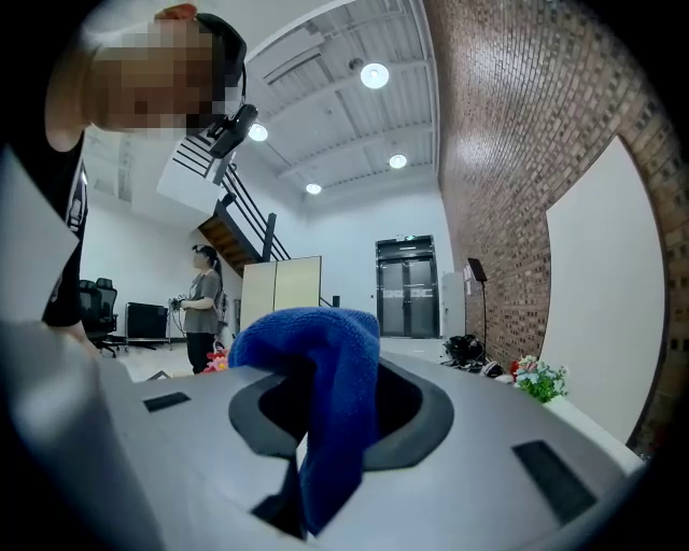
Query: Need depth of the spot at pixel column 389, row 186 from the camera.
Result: Somewhere near 560 cm.
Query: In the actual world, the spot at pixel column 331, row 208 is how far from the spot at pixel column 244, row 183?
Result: Approximately 337 cm.
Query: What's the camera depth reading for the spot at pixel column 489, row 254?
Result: The spot at pixel column 489, row 254 sits about 208 cm away.
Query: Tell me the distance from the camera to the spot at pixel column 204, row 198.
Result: 221 cm or so.
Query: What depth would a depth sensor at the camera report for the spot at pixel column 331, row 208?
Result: I'd say 644 cm.
